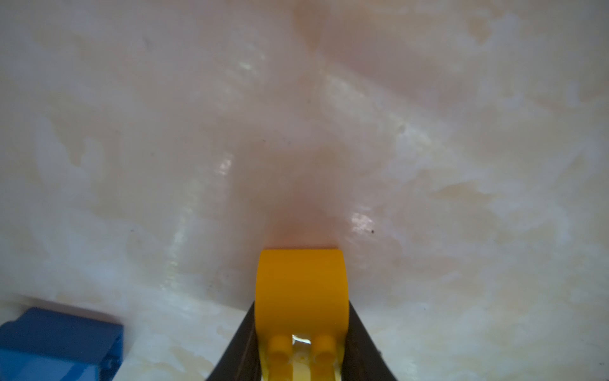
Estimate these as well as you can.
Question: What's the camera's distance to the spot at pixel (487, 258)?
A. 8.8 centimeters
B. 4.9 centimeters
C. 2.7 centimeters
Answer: A

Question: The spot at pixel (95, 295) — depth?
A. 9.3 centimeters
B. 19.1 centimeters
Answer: A

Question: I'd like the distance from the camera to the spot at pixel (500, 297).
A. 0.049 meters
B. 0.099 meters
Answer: B

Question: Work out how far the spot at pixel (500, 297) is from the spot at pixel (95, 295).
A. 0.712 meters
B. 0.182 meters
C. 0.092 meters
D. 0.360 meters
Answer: B

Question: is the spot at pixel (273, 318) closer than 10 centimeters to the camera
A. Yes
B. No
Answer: A

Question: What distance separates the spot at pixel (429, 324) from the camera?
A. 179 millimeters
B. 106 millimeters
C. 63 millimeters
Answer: B

